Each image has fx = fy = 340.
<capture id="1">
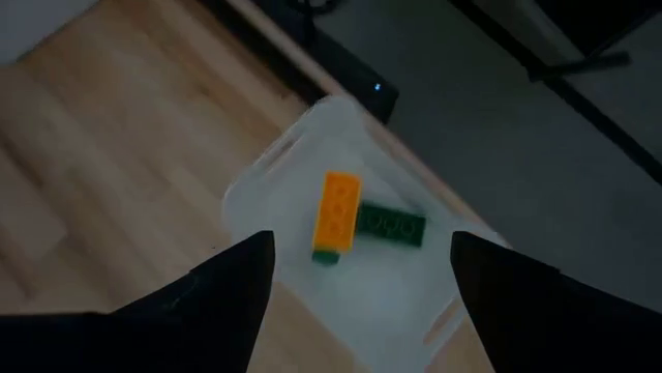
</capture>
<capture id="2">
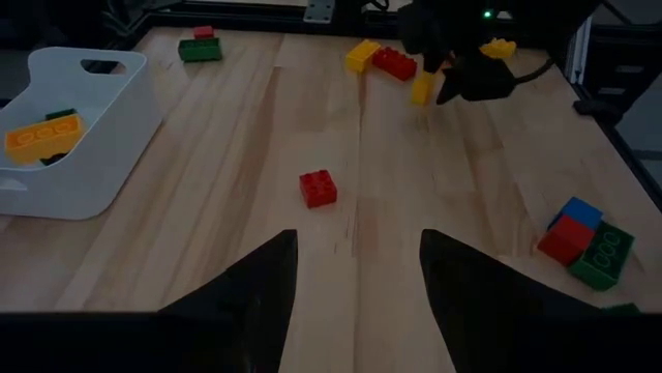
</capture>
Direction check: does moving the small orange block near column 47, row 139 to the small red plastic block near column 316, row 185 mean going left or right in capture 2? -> Right
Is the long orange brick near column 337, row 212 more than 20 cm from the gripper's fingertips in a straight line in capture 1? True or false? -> False
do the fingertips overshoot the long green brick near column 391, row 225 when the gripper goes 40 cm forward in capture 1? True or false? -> True
